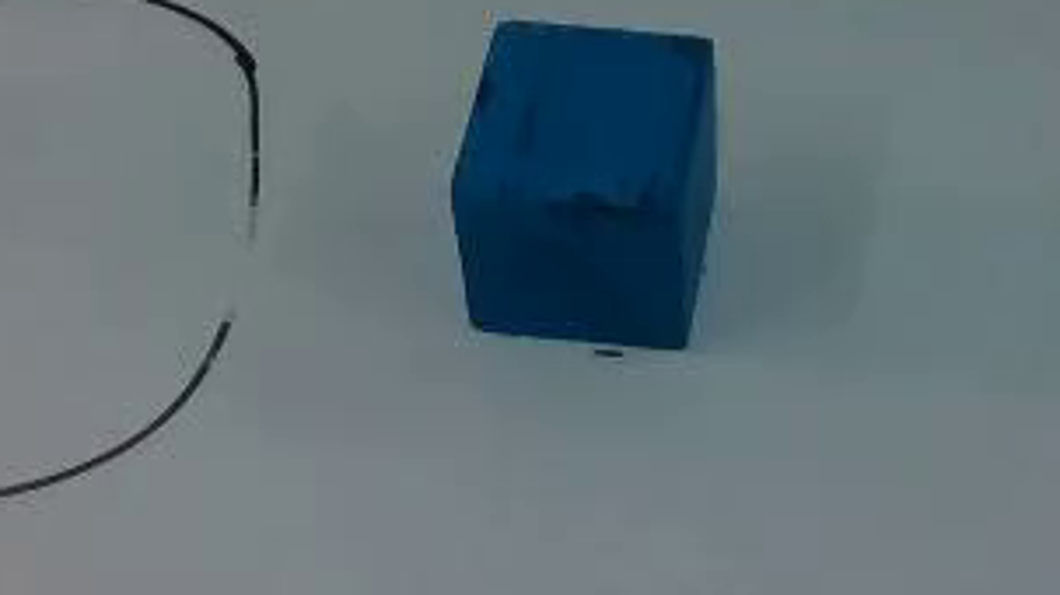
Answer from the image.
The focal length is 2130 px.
**Question:** Is the breadth of the blue cube smaller than 3.6 centimeters?
**Answer:** no

**Question:** Please tell me the depth of the blue cube as seen from the camera.
**Answer:** 43.3 centimeters, roughly.

